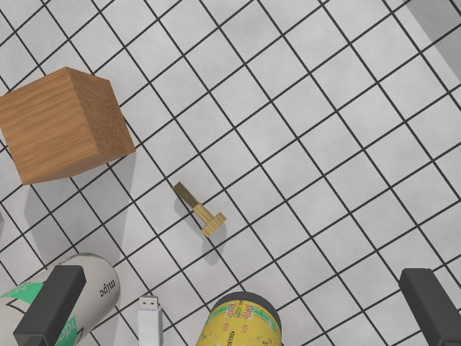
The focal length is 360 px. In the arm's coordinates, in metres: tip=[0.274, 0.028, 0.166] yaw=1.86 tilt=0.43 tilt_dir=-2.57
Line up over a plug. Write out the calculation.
Plug: pixel (150, 321)
Going straight down, the gripper lands at: (265, 199)
Gap right in the image ≈ -0.085 m
Gap up in the image ≈ -0.093 m
Image right, in the arm's axes = (cos(yaw), sin(yaw)) = (cos(1.86), sin(1.86)) = (-0.285, 0.958)
Image up, in the arm's axes = (-sin(yaw), cos(yaw)) = (-0.958, -0.285)
Move = gap right · image right + gap up · image up = -0.085 · (-0.285, 0.958) + (-0.093) · (-0.958, -0.285) = (0.113, -0.055) m
Goal = tip + move = (0.274, 0.028) + (0.113, -0.055) = (0.387, -0.027) m
Length of the move = √(0.113² + (-0.055)²) = 0.126 m
Lined up already (within 0.02 m)? 0.126 ≥ 0.02, so no
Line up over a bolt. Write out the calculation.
Bolt: pixel (200, 210)
Going straight down, the gripper lands at: (265, 199)
Gap right in the image ≈ -0.045 m
Gap up in the image ≈ -0.007 m
Image right, in the arm's axes = (cos(yaw), sin(yaw)) = (cos(1.86), sin(1.86)) = (-0.285, 0.958)
Image up, in the arm's axes = (-sin(yaw), cos(yaw)) = (-0.958, -0.285)
Move = gap right · image right + gap up · image up = -0.045 · (-0.285, 0.958) + (-0.007) · (-0.958, -0.285) = (0.020, -0.041) m
Goal = tip + move = (0.274, 0.028) + (0.020, -0.041) = (0.294, -0.013) m
Length of the move = √(0.020² + (-0.041)²) = 0.046 m
Lined up already (within 0.02 m)? 0.046 ≥ 0.02, so no
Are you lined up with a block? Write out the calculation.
Block: pixel (63, 126)
Going straight down, the gripper lands at: (265, 199)
Gap right in the image ≈ -0.118 m
Gap up in the image ≈ 0.052 m
Image right, in the arm's axes = (cos(yaw), sin(yaw)) = (cos(1.86), sin(1.86)) = (-0.285, 0.958)
Image up, in the arm's axes = (-sin(yaw), cos(yaw)) = (-0.958, -0.285)
Move = gap right · image right + gap up · image up = -0.118 · (-0.285, 0.958) + 0.052 · (-0.958, -0.285) = (-0.016, -0.128) m
Goal = tip + move = (0.274, 0.028) + (-0.016, -0.128) = (0.258, -0.100) m
Length of the move = √((-0.016)² + (-0.128)²) = 0.129 m
Lined up (within 0.02 m)? 0.129 ≥ 0.02, so no
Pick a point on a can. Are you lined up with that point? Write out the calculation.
Can: pixel (85, 310)
Going straight down, the gripper lands at: (265, 199)
Gap right in the image ≈ -0.111 m
Gap up in the image ≈ -0.065 m
Image right, in the arm's axes = (cos(yaw), sin(yaw)) = (cos(1.86), sin(1.86)) = (-0.285, 0.958)
Image up, in the arm's axes = (-sin(yaw), cos(yaw)) = (-0.958, -0.285)
Move = gap right · image right + gap up · image up = -0.111 · (-0.285, 0.958) + (-0.065) · (-0.958, -0.285) = (0.094, -0.088) m
Goal = tip + move = (0.274, 0.028) + (0.094, -0.088) = (0.368, -0.060) m
Length of the move = √(0.094² + (-0.088)²) = 0.129 m
Lined up (within 0.02 m)? 0.129 ≥ 0.02, so no
